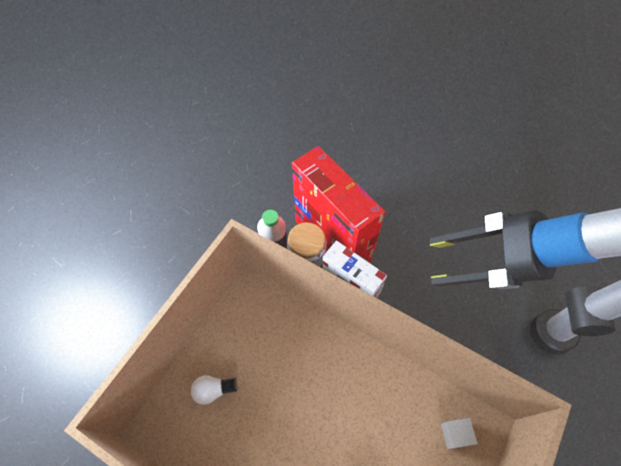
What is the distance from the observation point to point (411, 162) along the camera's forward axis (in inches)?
41.56

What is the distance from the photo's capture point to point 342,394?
0.81 metres

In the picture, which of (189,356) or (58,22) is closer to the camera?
(189,356)

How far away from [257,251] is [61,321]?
0.42 m

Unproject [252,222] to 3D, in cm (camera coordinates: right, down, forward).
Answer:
(-12.7, -2.3, 98.0)

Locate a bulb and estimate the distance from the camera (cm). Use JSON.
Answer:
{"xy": [211, 388], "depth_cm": 77.1}

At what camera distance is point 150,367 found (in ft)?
2.47

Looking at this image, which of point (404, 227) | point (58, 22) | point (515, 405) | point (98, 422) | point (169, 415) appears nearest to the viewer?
point (98, 422)

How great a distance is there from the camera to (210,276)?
797mm

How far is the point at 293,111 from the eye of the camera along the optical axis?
3.717ft

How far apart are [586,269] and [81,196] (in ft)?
3.63

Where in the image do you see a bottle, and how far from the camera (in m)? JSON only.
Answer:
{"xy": [273, 227], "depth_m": 0.848}

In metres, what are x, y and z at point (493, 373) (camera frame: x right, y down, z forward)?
(0.277, 0.213, 0.676)

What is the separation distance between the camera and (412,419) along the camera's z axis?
787 millimetres

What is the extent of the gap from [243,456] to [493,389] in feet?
1.42

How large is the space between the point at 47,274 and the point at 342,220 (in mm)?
630

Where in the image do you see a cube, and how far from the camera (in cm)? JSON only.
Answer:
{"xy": [459, 433], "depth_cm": 73.9}

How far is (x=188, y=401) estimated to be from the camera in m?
0.80

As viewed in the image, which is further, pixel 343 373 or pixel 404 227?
pixel 404 227

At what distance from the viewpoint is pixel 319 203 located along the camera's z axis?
0.80 meters

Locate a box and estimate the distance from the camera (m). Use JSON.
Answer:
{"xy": [335, 204], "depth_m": 0.750}
